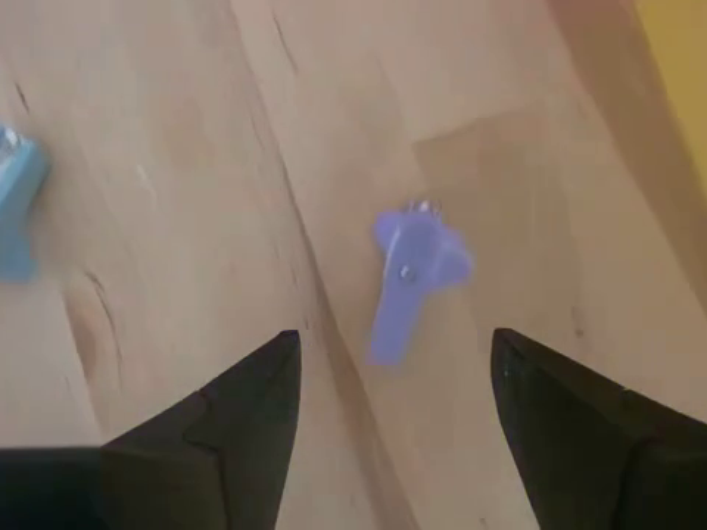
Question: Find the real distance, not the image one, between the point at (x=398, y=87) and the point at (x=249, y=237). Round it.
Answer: roughly 3 inches

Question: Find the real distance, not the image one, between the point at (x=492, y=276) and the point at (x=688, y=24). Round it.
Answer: roughly 5 inches

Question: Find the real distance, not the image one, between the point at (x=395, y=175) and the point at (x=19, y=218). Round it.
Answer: roughly 5 inches

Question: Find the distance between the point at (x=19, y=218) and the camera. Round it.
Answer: That's 7 inches.

